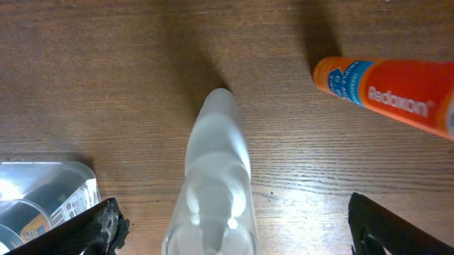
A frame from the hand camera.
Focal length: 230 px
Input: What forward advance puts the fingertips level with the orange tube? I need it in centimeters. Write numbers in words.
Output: Two centimetres.
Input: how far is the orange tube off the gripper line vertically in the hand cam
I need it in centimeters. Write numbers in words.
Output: Up: five centimetres.
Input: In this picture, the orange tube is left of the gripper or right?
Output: Right.
